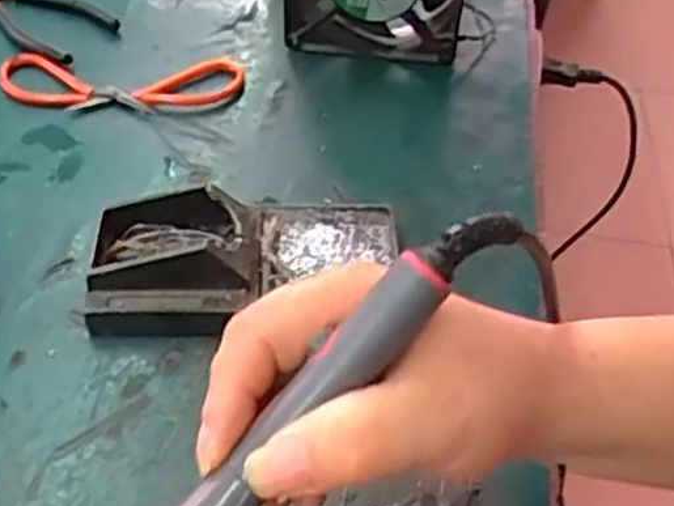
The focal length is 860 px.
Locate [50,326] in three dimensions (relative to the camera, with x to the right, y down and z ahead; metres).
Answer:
(-0.147, 0.038, 0.438)

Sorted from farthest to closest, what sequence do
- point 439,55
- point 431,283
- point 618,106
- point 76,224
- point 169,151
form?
1. point 618,106
2. point 439,55
3. point 169,151
4. point 76,224
5. point 431,283

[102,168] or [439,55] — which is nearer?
[102,168]

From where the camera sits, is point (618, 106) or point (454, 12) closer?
point (454, 12)

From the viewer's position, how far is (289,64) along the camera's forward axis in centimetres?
60.0

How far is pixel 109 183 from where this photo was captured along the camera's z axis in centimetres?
51.2

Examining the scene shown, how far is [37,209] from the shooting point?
49.4 cm

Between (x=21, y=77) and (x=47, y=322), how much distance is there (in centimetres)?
22.8

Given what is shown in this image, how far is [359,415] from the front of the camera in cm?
23.8

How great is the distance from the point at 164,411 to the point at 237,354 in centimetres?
15.5

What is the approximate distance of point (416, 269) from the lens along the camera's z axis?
25.2 cm

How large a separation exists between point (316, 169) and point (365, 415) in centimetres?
29.8

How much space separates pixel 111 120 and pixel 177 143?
4.9 centimetres

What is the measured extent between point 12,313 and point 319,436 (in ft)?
0.860

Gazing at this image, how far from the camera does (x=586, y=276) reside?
1.490 metres

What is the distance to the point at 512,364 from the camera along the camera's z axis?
0.273m

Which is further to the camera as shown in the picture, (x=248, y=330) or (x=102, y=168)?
(x=102, y=168)

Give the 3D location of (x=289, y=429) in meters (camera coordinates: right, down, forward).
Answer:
(-0.013, 0.050, 0.244)

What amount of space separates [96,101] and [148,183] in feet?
0.270

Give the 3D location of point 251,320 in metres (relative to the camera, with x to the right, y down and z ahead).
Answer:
(-0.026, 0.021, 0.264)

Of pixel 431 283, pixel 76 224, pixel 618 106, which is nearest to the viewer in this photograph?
pixel 431 283

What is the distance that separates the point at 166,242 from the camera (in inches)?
18.04

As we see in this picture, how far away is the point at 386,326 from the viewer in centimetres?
25.1
